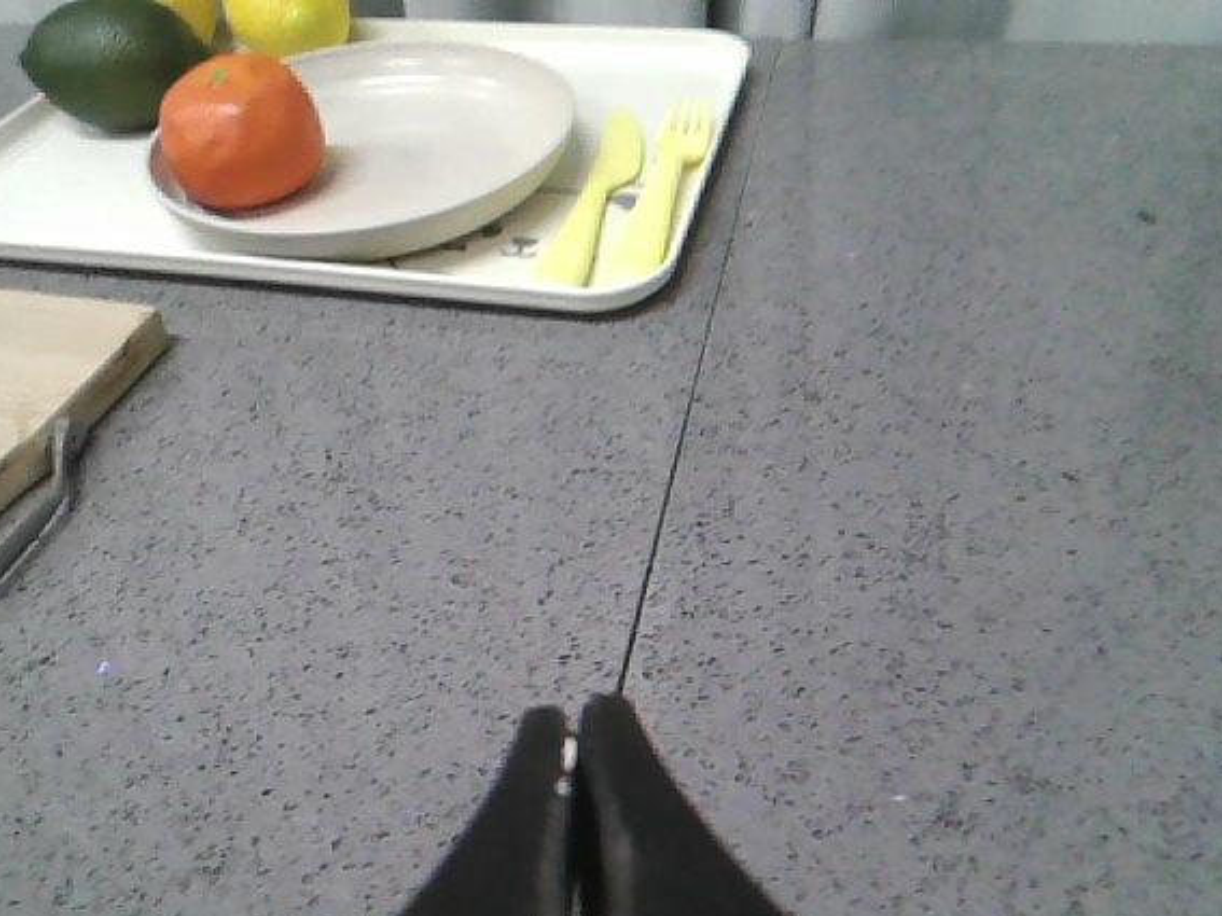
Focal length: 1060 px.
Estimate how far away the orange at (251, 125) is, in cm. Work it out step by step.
Physical span: about 6.9 cm
Endpoints: (170, 167), (309, 97)
Apparent span = sqrt((309 - 170)^2 + (167 - 97)^2) = 156 px
Distance = focal length * physical span / apparent span = 1060 * 6.9 / 156 = 46.9 cm
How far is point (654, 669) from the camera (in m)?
0.295
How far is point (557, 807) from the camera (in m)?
0.089
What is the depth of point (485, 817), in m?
0.088
